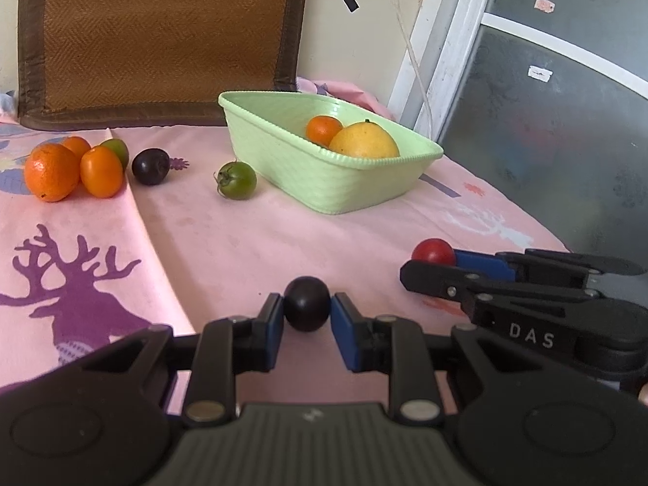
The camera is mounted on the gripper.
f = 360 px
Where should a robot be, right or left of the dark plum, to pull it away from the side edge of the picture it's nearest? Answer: Right
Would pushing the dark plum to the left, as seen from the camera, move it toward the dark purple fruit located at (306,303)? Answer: No
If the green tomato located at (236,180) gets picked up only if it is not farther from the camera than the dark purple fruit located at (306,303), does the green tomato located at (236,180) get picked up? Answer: No
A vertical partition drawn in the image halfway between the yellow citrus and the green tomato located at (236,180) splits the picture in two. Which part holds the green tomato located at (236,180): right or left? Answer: Left
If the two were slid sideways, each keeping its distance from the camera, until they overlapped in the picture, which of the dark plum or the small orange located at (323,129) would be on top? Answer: The dark plum
